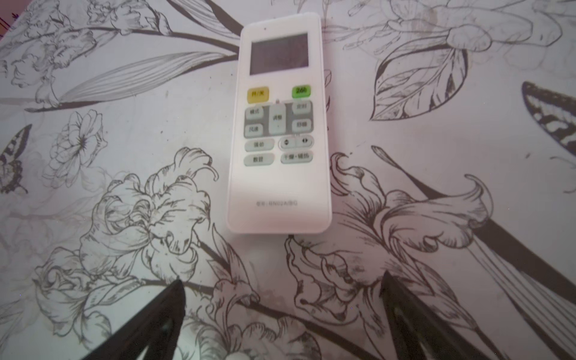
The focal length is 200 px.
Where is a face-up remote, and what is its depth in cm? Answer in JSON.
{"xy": [279, 183], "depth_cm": 10.7}
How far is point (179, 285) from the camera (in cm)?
9.2
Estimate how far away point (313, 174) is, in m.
0.10
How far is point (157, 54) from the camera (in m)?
0.17
